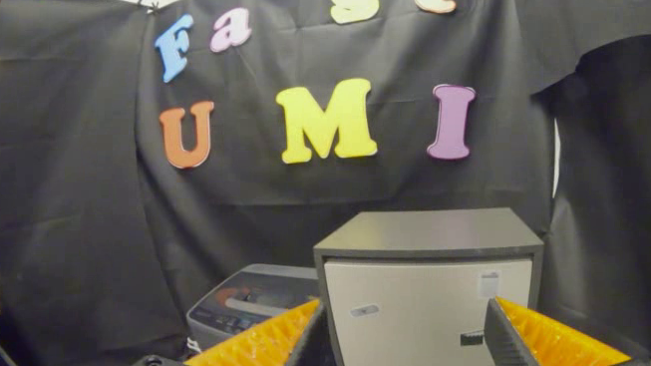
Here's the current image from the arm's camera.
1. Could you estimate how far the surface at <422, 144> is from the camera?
111.0 cm.
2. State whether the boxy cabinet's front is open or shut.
It looks shut.
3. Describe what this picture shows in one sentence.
Two orange gripper fingers point towards a grey box-shaped cabinet with a pale front, beside a dark appliance-like object, with colourful letters on a black cloth backdrop behind them.
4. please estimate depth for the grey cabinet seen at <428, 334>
54.7 cm.
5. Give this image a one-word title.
Letters
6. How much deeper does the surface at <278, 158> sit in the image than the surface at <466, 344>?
70.9 cm.
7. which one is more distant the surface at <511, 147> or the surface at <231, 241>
The surface at <231, 241>.
